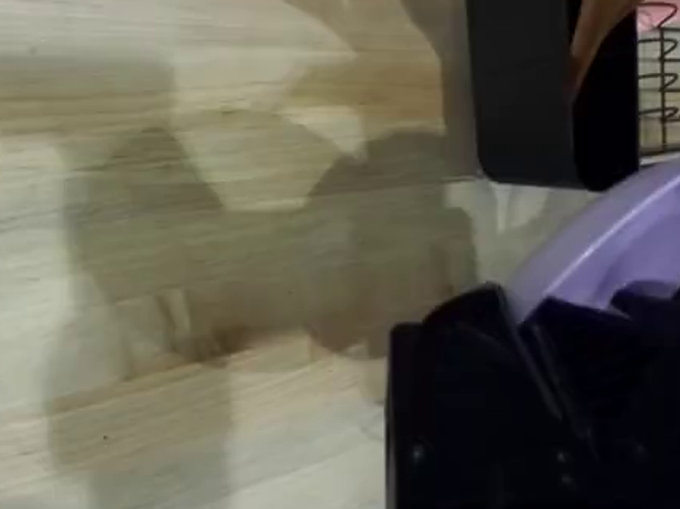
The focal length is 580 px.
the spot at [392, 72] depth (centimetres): 39
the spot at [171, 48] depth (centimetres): 33
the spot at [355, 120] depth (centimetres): 39
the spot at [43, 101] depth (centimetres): 30
